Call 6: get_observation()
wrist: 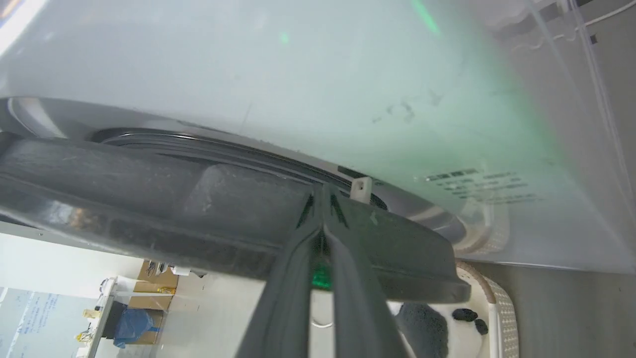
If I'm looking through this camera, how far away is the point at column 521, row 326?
The camera sees the point at column 521, row 326 at a depth of 40.9 cm.
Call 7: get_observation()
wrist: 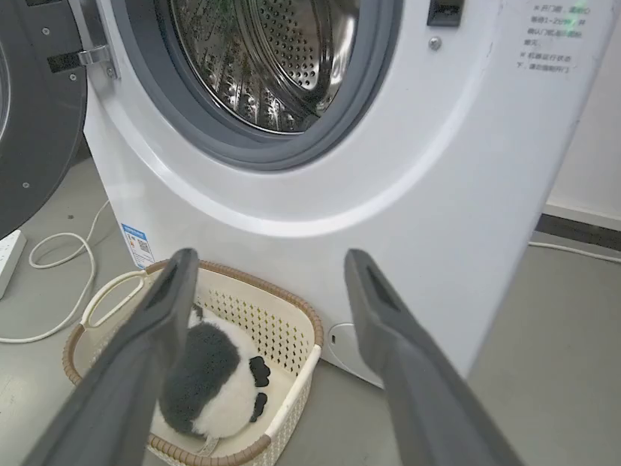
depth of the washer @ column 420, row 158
Measured from the camera, the washer @ column 420, row 158 is 33.0 cm away.
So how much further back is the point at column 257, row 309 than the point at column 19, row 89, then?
The point at column 257, row 309 sits deeper in the scene than the point at column 19, row 89, by 14.6 cm.
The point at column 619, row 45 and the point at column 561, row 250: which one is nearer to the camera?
Measured from the camera, the closer of the point at column 619, row 45 and the point at column 561, row 250 is the point at column 619, row 45.
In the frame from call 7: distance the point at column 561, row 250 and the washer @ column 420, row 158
The point at column 561, row 250 and the washer @ column 420, row 158 sit about 63.5 cm from each other.
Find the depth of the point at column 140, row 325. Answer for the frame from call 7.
Relative to the camera, the point at column 140, row 325 sits at a depth of 7.9 cm.
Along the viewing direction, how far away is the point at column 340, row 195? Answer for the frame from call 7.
As far as I can tell, the point at column 340, row 195 is 39.7 cm from the camera.
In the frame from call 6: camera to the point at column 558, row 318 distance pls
From the lens, the point at column 558, row 318 is about 37.6 cm away.
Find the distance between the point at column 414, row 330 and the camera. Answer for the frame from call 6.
From where the picture was taken, the point at column 414, row 330 is about 43.6 cm away.
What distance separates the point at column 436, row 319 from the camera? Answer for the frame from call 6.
The point at column 436, row 319 has a depth from the camera of 41.8 cm.
